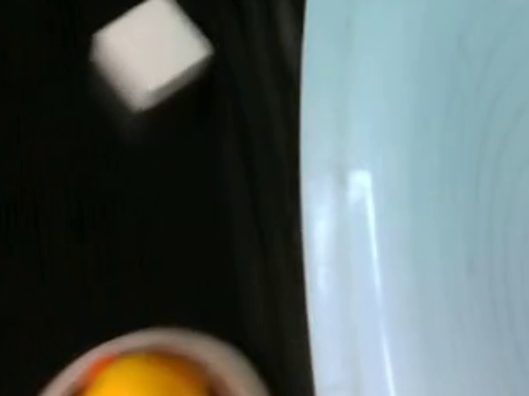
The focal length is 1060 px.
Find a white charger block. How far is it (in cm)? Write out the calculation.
Location: (149, 51)
Edge pixels: (109, 83), (191, 21)
Size in pixels = √((191 − 109)² + (83 − 21)²) = 103 px
Real size ≈ 4.5 cm
Depth = focal length × real size ÷ size in pixels = 1060 × 4.5 ÷ 103 = 46.3 cm
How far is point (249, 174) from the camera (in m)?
0.461
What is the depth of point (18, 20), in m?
0.466
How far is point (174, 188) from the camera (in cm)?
45.9
